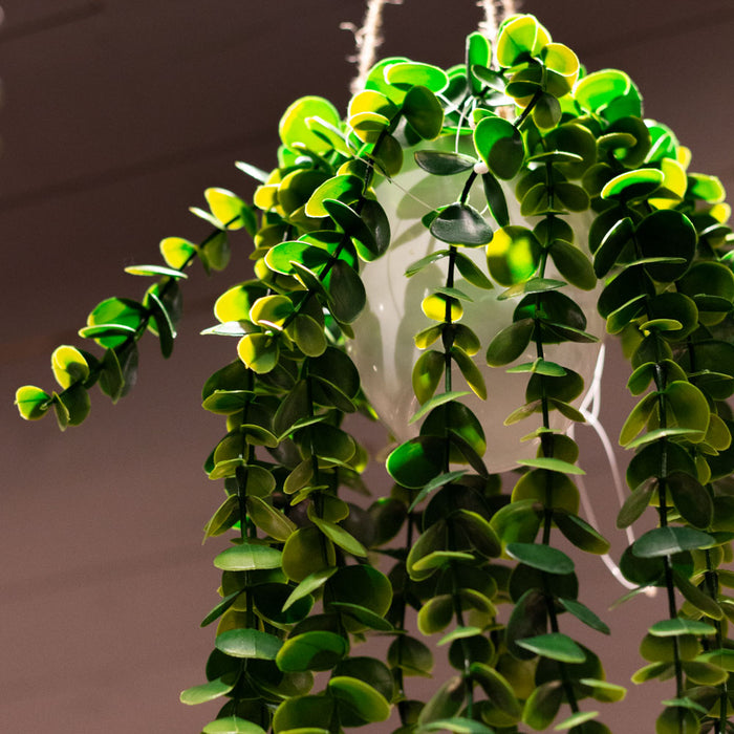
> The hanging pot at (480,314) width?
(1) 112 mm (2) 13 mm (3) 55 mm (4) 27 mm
(1) 112 mm
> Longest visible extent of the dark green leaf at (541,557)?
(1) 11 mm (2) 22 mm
(2) 22 mm
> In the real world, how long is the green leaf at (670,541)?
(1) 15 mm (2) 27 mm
(2) 27 mm
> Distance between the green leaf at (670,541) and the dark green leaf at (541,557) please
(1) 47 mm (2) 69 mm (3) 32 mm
(1) 47 mm
